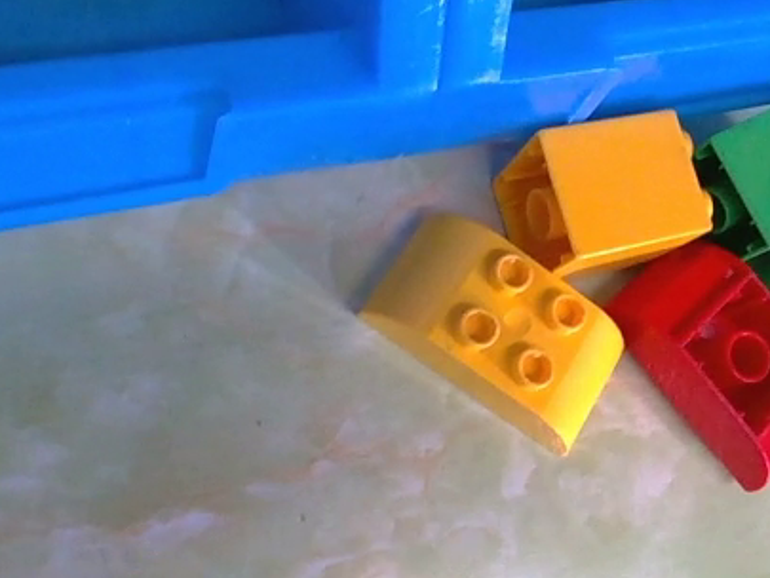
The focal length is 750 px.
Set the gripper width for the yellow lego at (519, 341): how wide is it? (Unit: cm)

approximately 3.4 cm

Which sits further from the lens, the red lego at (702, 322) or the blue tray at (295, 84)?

the red lego

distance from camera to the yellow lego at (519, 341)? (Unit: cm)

approximately 17.5 cm

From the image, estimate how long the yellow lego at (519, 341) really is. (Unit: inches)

approximately 2.3 in

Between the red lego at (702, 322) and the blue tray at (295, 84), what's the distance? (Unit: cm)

approximately 11.4 cm

